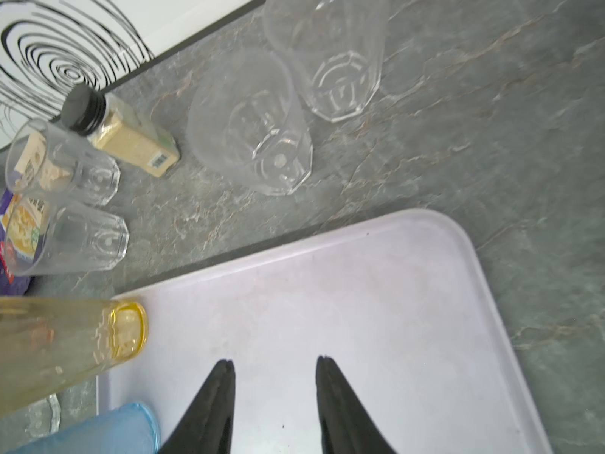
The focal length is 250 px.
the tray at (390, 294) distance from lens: 20.5 cm
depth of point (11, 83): 37.0 cm
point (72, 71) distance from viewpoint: 37.2 cm
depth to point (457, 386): 18.5 cm
